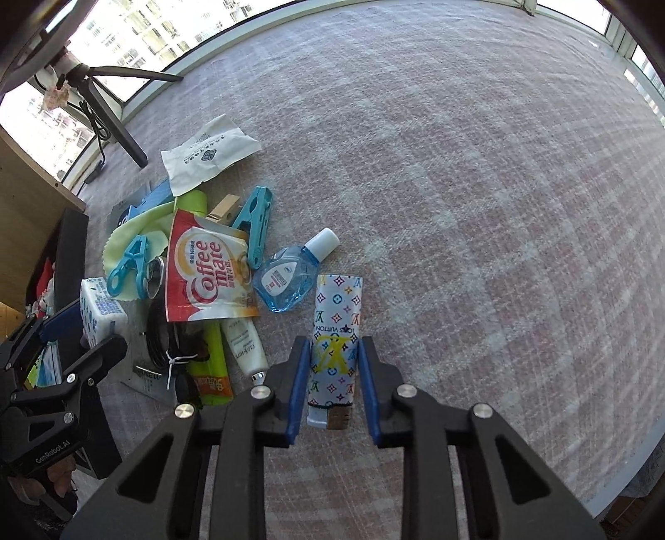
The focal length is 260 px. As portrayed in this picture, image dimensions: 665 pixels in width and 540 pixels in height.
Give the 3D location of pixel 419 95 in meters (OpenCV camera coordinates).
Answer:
(0.071, -0.151, 0.164)

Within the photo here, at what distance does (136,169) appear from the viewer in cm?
22.4

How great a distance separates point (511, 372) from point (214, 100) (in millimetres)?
365

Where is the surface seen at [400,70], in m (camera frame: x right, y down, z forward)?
(0.063, -0.193, 0.174)

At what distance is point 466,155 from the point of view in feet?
0.483

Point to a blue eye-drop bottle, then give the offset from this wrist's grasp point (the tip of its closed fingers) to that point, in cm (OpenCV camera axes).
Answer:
(286, 278), offset (-2.6, -3.6, 0.8)

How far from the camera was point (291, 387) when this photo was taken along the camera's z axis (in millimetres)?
80

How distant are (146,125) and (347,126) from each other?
0.313 meters

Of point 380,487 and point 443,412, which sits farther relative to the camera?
point 380,487

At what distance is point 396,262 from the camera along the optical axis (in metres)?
0.144

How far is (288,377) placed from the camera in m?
0.086

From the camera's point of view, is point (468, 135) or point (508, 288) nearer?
point (508, 288)

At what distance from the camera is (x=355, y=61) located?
0.186 metres

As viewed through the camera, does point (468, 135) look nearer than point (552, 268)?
No

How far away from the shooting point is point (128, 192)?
0.217 m

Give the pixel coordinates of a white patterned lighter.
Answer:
[336,332]

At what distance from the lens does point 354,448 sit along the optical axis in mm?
128

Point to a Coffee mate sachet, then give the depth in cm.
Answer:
(208,274), 13.4 cm

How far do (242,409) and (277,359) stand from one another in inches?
3.18

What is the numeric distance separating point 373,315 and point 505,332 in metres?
0.081
